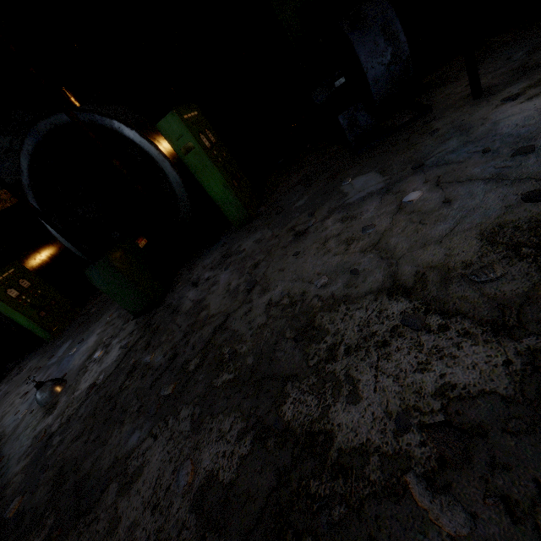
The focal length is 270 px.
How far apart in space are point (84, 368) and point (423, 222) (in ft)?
19.9

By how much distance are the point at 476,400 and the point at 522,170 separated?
2.21m

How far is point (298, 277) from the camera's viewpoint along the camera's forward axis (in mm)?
3221

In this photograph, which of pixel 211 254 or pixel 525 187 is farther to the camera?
pixel 211 254

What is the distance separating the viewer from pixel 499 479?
1.18m

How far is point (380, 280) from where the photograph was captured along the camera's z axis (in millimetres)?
2434

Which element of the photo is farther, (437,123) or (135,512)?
(437,123)

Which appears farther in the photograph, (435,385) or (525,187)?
(525,187)

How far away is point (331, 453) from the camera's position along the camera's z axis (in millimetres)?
1630

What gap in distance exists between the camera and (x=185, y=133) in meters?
4.90

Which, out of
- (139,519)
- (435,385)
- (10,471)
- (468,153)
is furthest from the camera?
(10,471)

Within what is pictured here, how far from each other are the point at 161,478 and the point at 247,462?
0.89m

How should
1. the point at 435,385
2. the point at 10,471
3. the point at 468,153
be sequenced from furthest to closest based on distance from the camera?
the point at 10,471, the point at 468,153, the point at 435,385

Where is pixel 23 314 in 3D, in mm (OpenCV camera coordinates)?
(-7477, 1316, 8180)

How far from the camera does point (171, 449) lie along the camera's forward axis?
2.39 metres

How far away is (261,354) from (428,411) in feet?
4.83

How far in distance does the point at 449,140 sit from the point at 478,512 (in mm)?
3919

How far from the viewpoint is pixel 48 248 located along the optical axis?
10.2m

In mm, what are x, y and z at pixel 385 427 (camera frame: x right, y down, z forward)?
(665, 910, 1570)

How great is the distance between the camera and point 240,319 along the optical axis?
3.29 metres

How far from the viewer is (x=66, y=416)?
4.08 metres

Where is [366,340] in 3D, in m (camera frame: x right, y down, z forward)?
(0.73, 0.53, 2.06)

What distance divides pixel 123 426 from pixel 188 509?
1.58m
